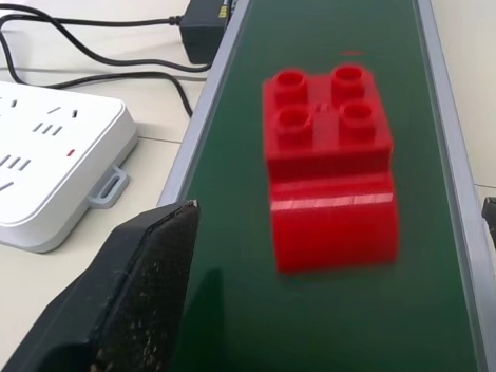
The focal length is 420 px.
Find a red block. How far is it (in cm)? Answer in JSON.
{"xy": [329, 163], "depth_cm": 11.1}
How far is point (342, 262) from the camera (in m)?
0.115
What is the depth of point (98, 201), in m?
0.230
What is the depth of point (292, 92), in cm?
12.4
